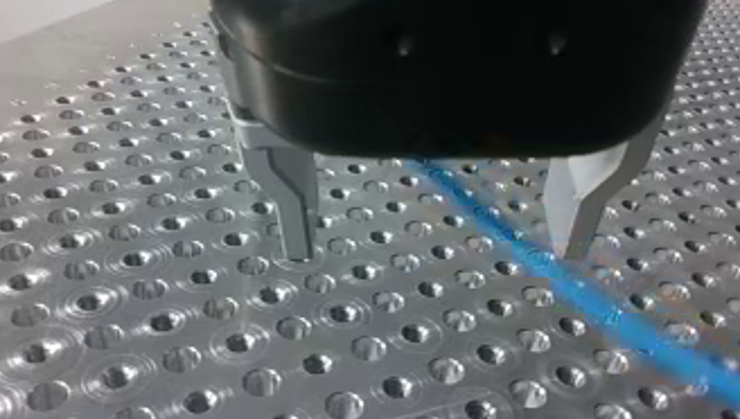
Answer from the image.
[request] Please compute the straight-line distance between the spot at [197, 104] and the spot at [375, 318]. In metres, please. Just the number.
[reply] 0.145
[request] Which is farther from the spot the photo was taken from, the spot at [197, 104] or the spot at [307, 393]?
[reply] spot at [197, 104]
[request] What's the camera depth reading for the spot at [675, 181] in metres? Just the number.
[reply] 0.273
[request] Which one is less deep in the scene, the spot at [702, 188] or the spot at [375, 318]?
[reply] spot at [375, 318]
